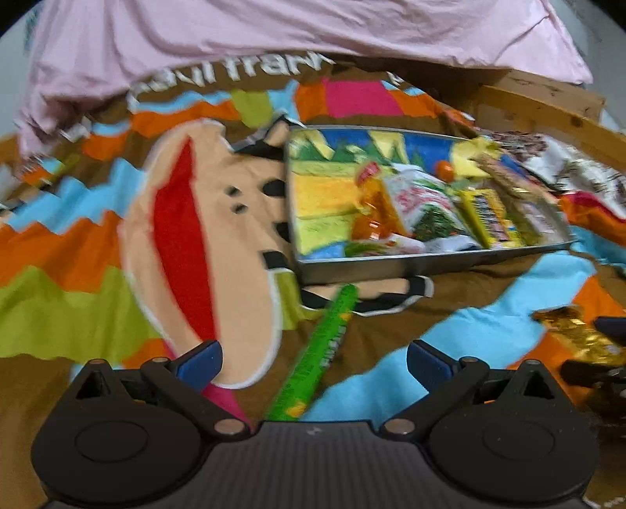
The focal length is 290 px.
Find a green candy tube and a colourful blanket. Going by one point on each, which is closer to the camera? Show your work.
Green candy tube: pixel (296, 393), depth ≈ 15.7 cm
Colourful blanket: pixel (157, 248), depth ≈ 22.9 cm
Compare the depths: 15.7 < 22.9
Closer: green candy tube
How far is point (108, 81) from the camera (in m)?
0.431
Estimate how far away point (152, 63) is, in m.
0.425
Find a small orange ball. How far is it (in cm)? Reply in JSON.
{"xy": [444, 172], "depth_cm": 34.7}
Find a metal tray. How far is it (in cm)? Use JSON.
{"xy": [327, 271], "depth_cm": 23.9}
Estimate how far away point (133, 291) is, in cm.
18.6
